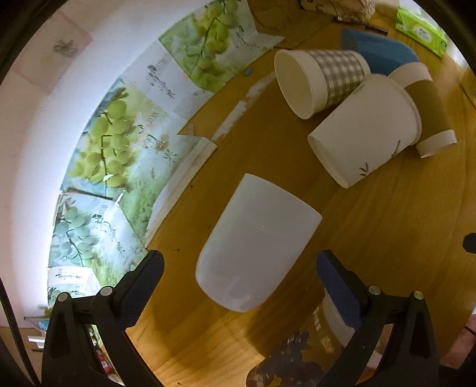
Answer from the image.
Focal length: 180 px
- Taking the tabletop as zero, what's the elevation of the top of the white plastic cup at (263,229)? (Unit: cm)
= 5.3
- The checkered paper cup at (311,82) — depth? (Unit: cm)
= 11.1
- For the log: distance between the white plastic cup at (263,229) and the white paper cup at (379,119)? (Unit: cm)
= 11.1
